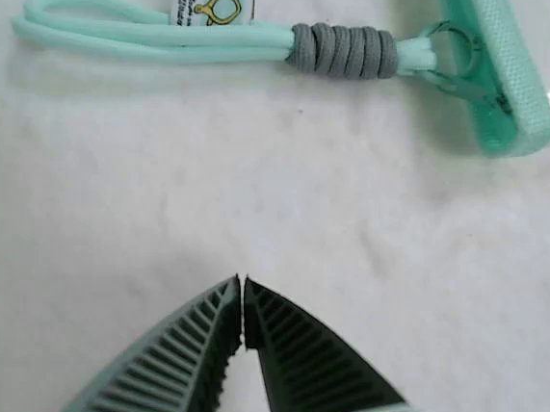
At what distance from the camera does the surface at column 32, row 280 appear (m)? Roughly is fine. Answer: 0.18 meters
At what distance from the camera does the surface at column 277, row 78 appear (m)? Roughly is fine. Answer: 0.20 meters
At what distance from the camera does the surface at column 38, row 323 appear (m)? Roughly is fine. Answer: 0.17 meters
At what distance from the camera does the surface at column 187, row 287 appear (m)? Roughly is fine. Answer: 0.18 meters
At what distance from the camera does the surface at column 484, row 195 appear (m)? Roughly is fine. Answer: 0.20 meters
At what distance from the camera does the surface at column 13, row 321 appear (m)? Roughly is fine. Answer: 0.17 meters
